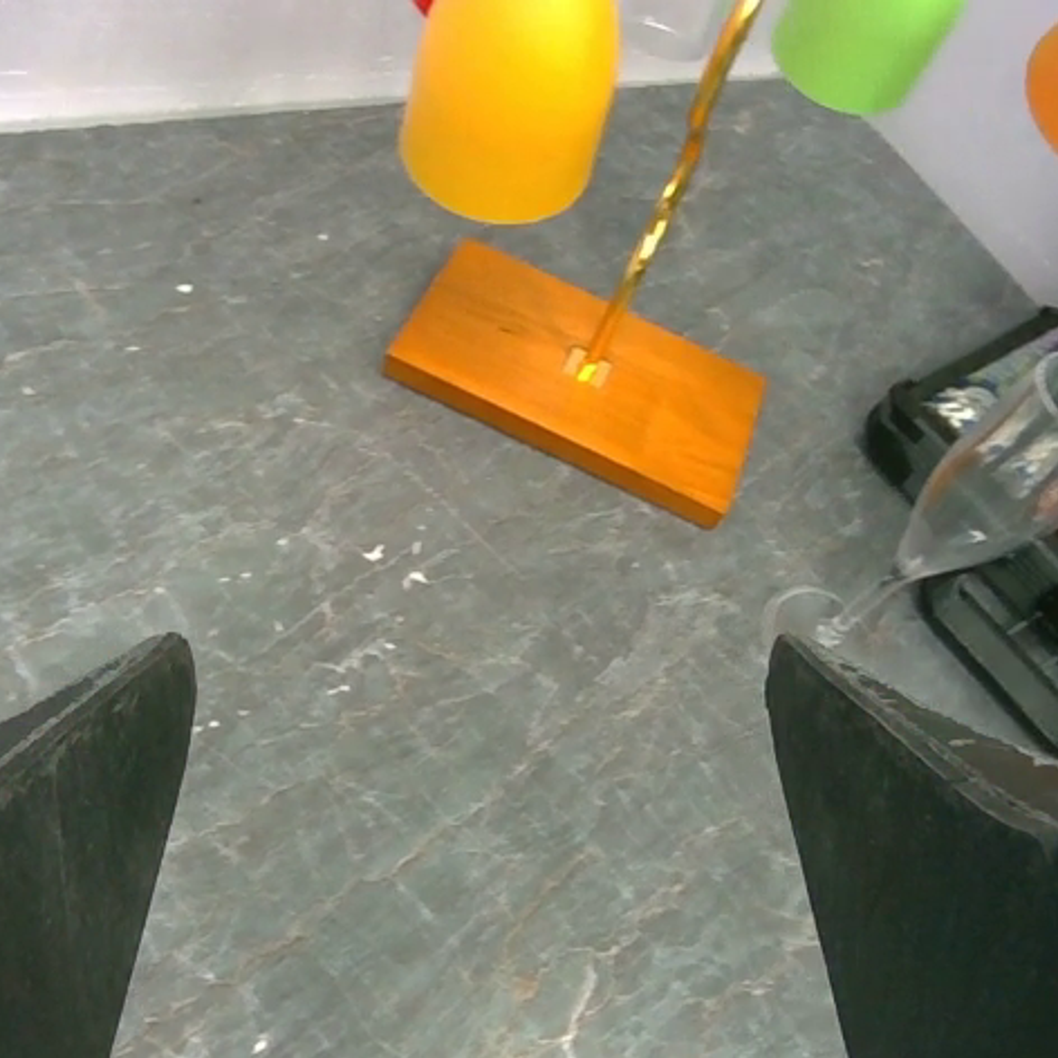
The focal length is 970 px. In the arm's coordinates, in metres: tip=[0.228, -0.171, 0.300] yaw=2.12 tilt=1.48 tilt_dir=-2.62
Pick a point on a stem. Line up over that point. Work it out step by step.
Stem: pixel (837, 626)
Spot straight below the gripper: (317, 988)
Gap right in the picture ≈ 0.271 m
Gap up in the picture ≈ 0.196 m
Picture right, in the arm's axes = (cos(yaw), sin(yaw)) = (cos(2.12), sin(2.12)) = (-0.522, 0.853)
Picture up, in the arm's axes = (-sin(yaw), cos(yaw)) = (-0.853, -0.522)
Move = gap right × picture right + gap up × picture up = 0.271 × (-0.522, 0.853) + 0.196 × (-0.853, -0.522) = (-0.309, 0.129) m
New position = tip + move = (0.228, -0.171) + (-0.309, 0.129) = (-0.081, -0.042) m
Length of the move = √((-0.309)² + 0.129²) = 0.335 m
Lined up to begin with (within 0.02 m)? 0.335 ≥ 0.02, so no
